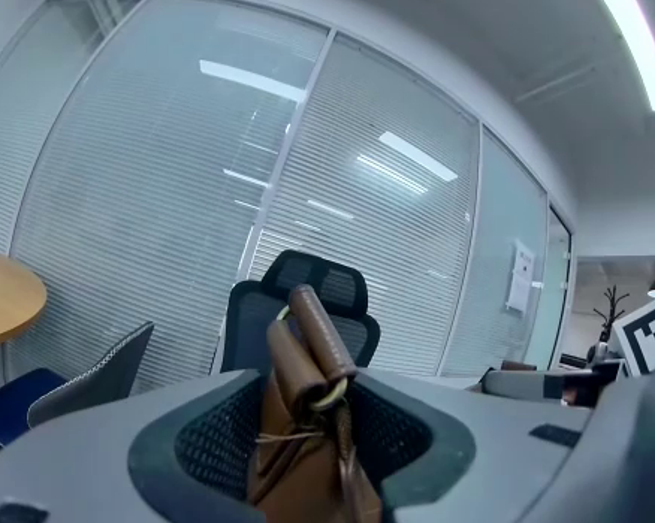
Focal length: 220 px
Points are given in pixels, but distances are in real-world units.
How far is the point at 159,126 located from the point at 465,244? 157.5 cm
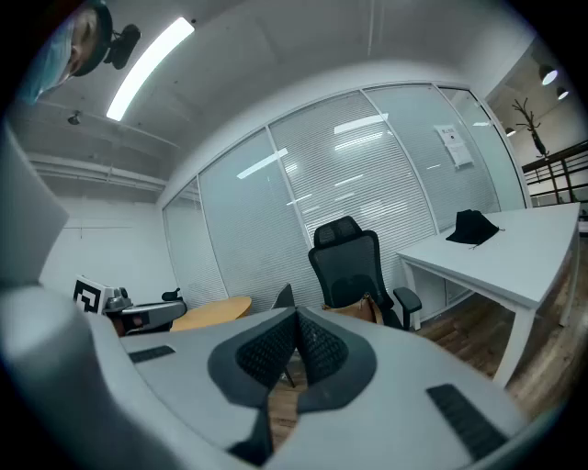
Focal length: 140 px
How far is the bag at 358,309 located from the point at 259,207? 115.4 cm
